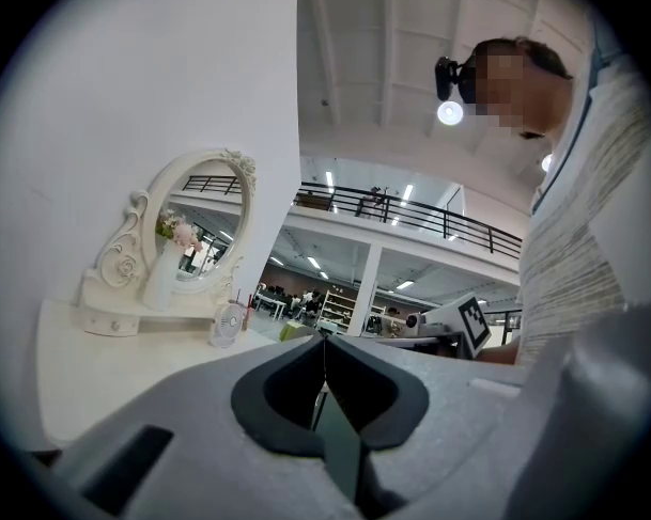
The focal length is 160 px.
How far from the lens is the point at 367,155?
3952 millimetres

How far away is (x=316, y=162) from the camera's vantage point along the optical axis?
4666 millimetres

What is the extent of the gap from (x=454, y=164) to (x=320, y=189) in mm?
3863

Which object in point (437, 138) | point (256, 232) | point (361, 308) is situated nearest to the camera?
point (256, 232)

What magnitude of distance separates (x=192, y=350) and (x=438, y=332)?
26.92 inches

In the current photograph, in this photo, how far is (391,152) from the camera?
12.350 feet

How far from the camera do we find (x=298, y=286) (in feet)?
19.063

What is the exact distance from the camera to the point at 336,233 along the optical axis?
3218 millimetres

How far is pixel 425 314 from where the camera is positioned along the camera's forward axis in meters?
0.195

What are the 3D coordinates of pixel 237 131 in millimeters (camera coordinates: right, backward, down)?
(-414, -586, -607)

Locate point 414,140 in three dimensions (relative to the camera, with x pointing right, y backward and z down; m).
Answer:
(2.452, -3.512, -3.296)

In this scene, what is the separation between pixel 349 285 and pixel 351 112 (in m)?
5.400

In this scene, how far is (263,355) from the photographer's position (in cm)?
7.6

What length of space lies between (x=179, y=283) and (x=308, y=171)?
5.298m

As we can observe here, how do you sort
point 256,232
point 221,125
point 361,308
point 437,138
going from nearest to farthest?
point 221,125 → point 256,232 → point 361,308 → point 437,138

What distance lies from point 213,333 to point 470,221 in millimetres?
4957

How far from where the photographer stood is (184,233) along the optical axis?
43.2cm

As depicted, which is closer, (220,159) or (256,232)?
(220,159)

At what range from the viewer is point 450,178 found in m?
3.507

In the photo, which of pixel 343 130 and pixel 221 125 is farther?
pixel 343 130

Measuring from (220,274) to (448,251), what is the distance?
12.096ft

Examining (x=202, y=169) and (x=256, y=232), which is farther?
(x=256, y=232)

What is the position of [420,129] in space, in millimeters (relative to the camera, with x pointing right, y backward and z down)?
(2606, -3306, -3556)
